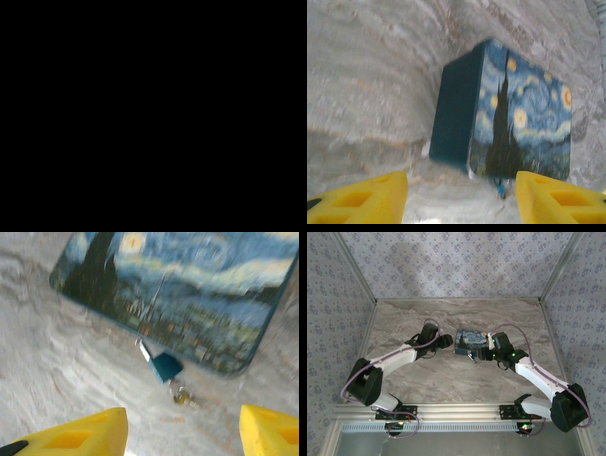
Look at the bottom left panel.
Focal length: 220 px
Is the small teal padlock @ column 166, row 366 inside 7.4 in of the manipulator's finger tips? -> yes
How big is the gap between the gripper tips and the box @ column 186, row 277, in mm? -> 90 mm
